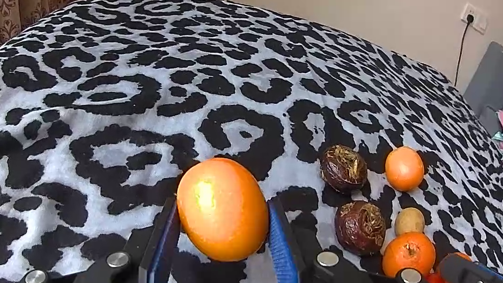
Q1. If this scene were split into depth-ordered layers for compositing, would the layer for the orange fruit at (221, 206) sit above the layer for the brown fruit at (359, 222)?
A1. yes

Q2. If the brown fruit at (359, 222) is the target, which direction of camera turn would worsen the aim, left or right?
A2. left

Q3. To slide the brown fruit at (359, 222) to the horizontal centre of the photo, which way should it move, right or left?
A3. left

